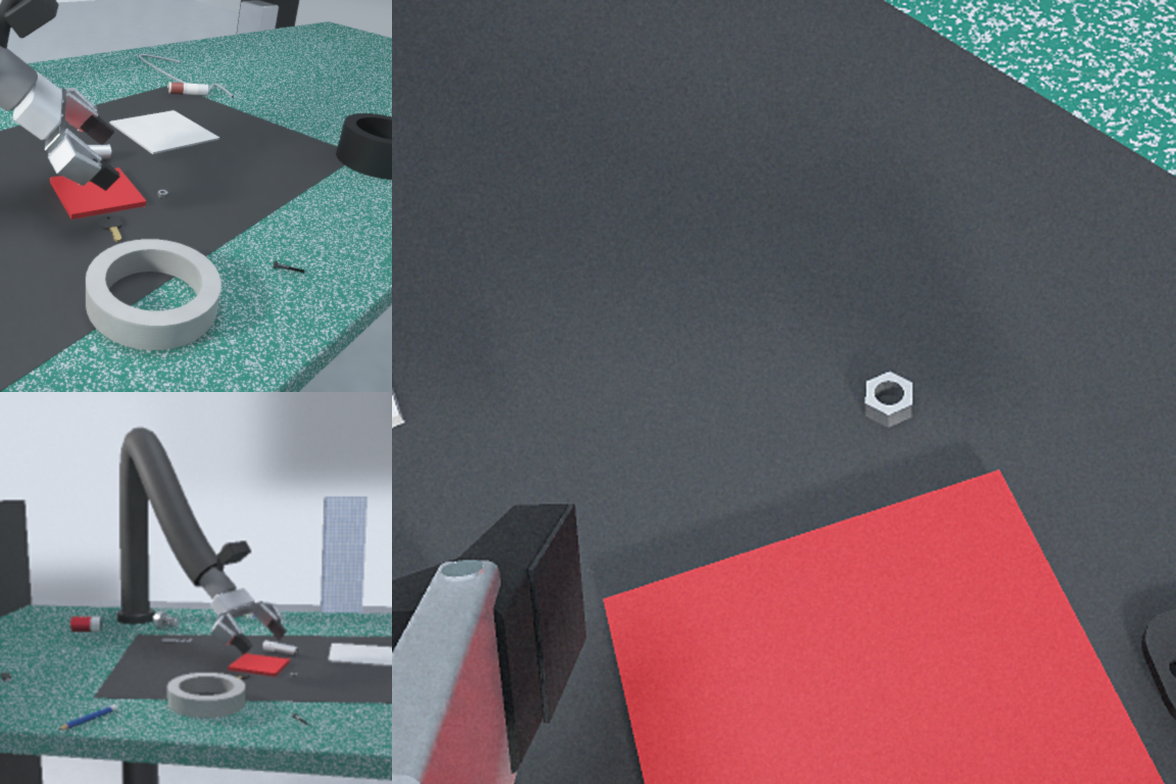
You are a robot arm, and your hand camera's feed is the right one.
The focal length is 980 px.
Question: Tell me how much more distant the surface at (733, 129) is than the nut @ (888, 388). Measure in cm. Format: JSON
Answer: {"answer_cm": 5.6}

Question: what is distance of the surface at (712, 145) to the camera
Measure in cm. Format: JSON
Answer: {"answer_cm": 26.2}

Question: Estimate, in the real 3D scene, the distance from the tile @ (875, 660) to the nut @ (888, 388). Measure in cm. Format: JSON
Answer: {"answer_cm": 6.1}

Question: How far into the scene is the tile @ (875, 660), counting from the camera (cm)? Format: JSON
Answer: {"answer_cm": 17.1}

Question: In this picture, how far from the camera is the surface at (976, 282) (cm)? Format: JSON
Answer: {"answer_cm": 22.7}

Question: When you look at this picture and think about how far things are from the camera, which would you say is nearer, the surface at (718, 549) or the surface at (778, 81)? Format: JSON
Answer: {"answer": "surface at (718, 549)"}

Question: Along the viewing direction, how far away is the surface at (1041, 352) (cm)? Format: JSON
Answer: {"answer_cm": 21.4}

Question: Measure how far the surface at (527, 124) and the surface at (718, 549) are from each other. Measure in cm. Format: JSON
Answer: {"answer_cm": 14.3}

